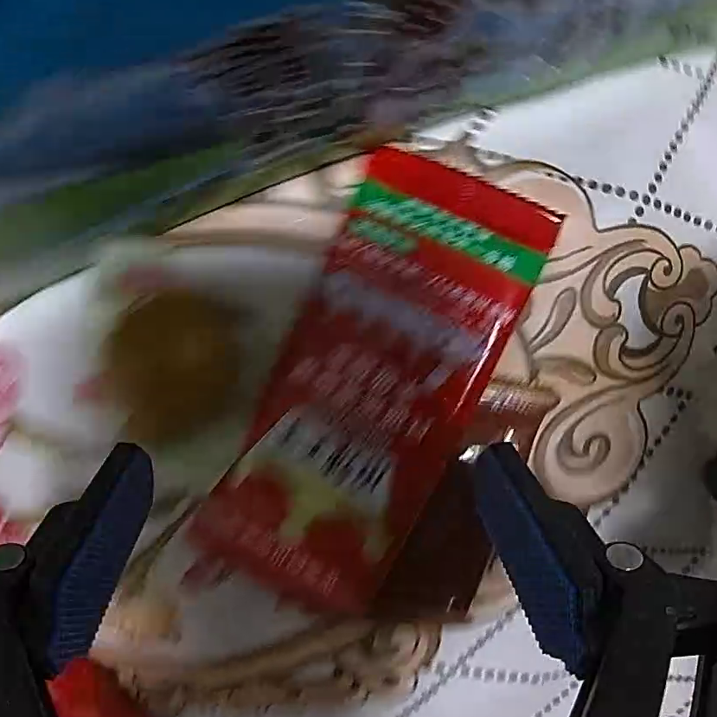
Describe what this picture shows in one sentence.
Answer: A two-fingered gripper reaches towards a red packet with a green stripe, lying on a surface decorated with ornate beige scrolls, flowers and dotted lines.
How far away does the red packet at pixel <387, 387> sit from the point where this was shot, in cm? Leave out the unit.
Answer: 14.1
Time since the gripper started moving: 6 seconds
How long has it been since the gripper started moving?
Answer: 6 seconds
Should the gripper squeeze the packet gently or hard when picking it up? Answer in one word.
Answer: Gently
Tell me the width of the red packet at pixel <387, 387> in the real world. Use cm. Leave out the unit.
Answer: 5.5
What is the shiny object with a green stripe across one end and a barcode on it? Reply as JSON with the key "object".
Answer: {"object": "red packet"}
